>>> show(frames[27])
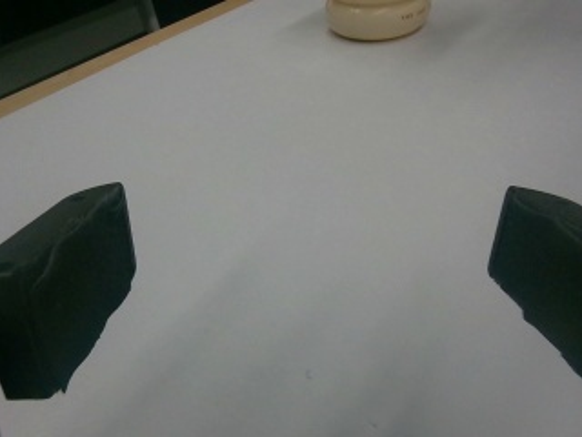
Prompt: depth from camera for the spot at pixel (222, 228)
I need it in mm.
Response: 225 mm

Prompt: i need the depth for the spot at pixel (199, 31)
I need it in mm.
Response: 470 mm

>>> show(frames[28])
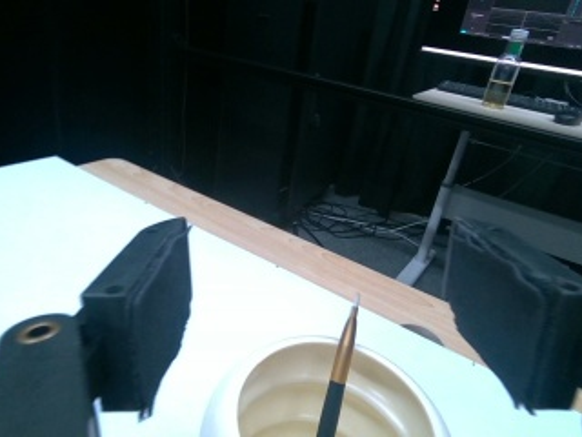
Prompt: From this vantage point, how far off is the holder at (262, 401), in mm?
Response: 195 mm

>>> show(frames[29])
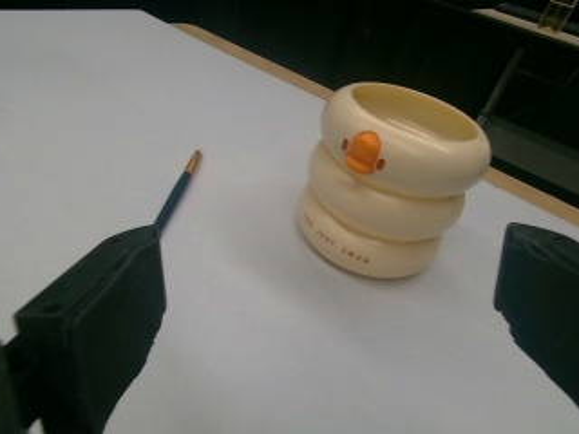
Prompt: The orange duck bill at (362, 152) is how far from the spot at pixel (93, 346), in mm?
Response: 165 mm

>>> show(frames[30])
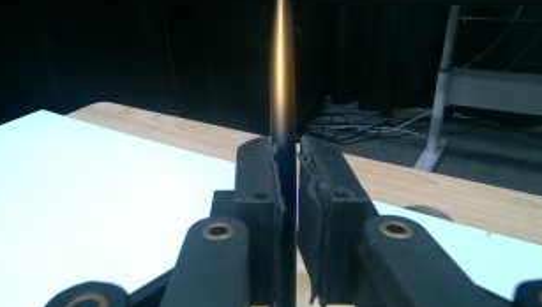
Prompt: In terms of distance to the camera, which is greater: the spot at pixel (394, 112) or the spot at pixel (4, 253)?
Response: The spot at pixel (394, 112)

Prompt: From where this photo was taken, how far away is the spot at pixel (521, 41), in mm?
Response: 1479 mm

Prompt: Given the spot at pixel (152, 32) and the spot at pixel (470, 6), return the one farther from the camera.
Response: The spot at pixel (152, 32)

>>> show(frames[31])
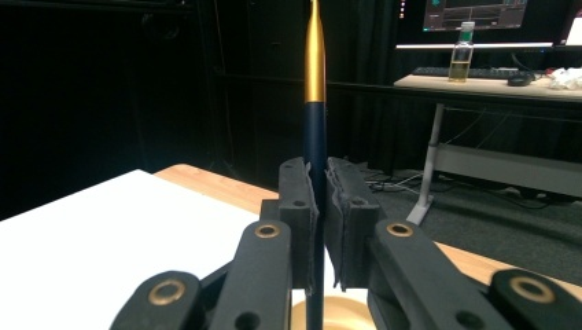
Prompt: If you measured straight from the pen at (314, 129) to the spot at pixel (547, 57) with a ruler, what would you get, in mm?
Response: 1584 mm

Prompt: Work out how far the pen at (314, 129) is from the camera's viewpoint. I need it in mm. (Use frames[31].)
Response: 107 mm

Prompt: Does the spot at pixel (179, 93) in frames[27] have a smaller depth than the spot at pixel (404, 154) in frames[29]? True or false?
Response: False

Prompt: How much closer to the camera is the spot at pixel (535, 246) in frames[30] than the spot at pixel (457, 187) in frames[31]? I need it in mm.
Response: 1611 mm

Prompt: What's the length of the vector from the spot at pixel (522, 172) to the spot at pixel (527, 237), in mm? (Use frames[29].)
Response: 1903 mm

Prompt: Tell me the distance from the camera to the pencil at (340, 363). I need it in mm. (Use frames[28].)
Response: 180 mm

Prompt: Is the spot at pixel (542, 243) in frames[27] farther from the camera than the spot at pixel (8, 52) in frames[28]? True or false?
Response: False

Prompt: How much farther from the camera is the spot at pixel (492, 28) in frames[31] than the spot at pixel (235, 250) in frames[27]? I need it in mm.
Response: 1044 mm

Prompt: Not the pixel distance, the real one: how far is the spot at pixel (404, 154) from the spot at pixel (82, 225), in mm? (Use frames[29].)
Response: 193 mm

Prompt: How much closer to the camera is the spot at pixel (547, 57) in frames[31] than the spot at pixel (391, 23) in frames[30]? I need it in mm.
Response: 617 mm

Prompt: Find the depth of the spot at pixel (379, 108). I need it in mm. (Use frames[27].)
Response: 301 mm

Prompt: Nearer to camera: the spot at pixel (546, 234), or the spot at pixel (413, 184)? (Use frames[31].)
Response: The spot at pixel (546, 234)

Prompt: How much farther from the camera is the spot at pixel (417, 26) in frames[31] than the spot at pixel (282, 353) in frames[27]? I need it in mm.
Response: 1224 mm

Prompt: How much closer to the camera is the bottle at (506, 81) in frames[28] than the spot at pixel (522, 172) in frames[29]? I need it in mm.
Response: 553 mm

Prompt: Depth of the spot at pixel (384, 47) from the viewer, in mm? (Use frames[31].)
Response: 1841 mm

